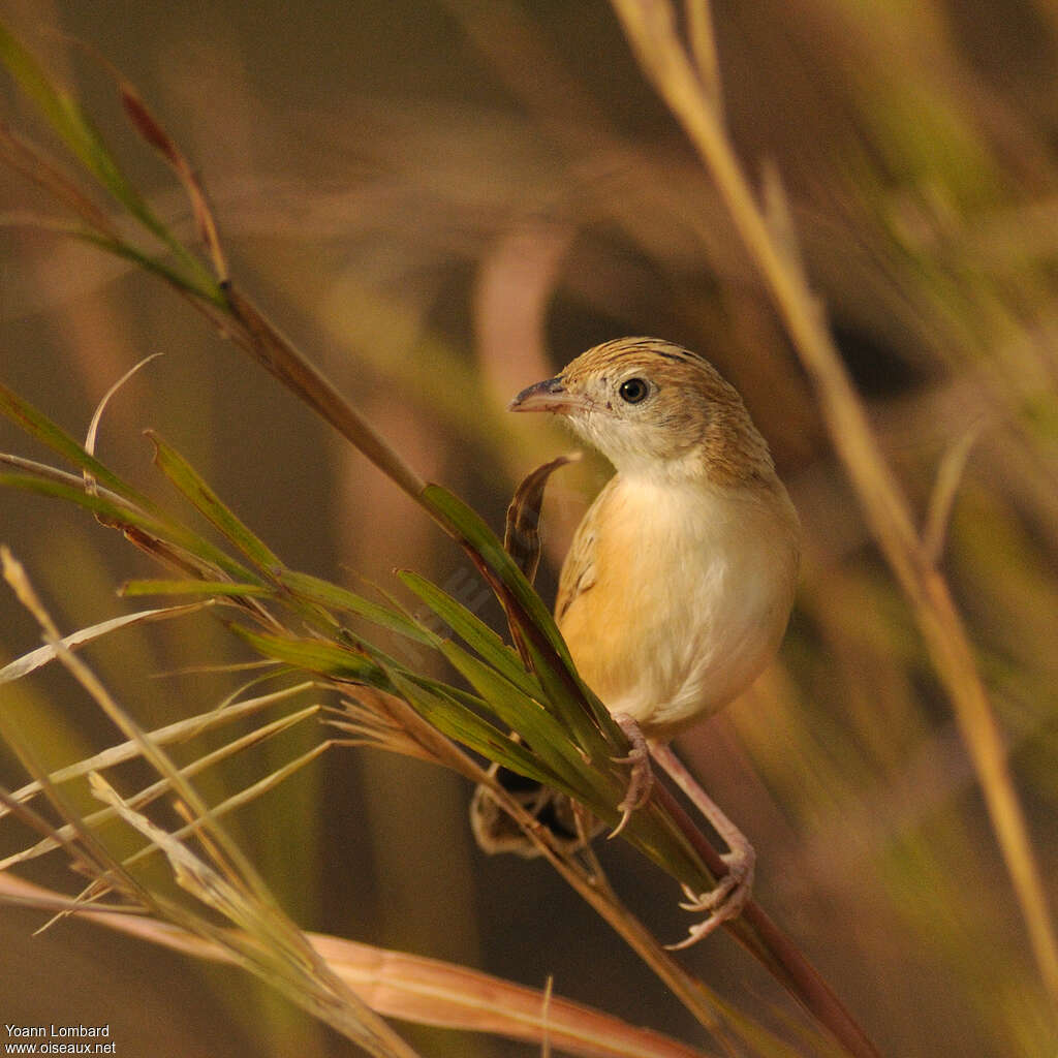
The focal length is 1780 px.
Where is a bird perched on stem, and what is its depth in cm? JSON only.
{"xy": [671, 558], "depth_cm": 27.5}
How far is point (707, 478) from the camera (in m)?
0.28
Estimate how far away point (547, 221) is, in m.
0.32
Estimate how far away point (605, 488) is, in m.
0.29
